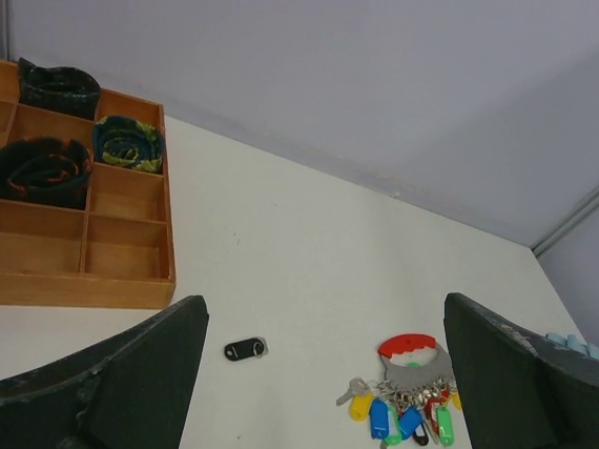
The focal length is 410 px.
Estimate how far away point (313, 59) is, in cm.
67.2
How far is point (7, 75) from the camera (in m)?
0.507
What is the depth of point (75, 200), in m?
0.435
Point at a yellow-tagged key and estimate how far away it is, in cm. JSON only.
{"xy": [359, 408], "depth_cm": 48.7}
